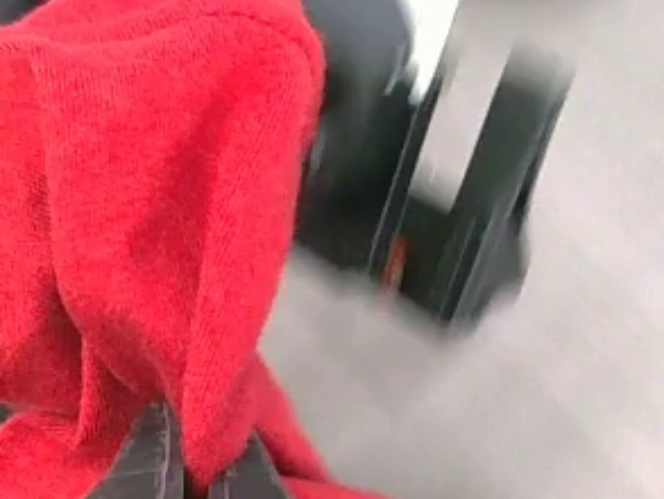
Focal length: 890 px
How much distance separates the camera from point (x=517, y=300), in inches? Answer in a sentence.
=> Measured from the camera, point (x=517, y=300) is 21.1 inches away.
I want the one farther from the camera, point (x=356, y=48) or point (x=449, y=391). Answer in a sentence.
=> Between point (x=356, y=48) and point (x=449, y=391), the greater distance from the camera belongs to point (x=449, y=391).
As seen in the photo, which lies farther from the camera: point (x=168, y=330) or point (x=12, y=3)? Answer in a sentence.
=> Comparing point (x=12, y=3) and point (x=168, y=330), the more distant object is point (x=12, y=3).
Please tell me the depth of point (x=350, y=354) as seen from the camera. Answer in inches. Answer in a sentence.
=> Point (x=350, y=354) has a depth from the camera of 20.3 inches.
Point (x=613, y=230) is how far from the camera, in inches? Answer in a sentence.
=> Point (x=613, y=230) sits 21.9 inches from the camera.
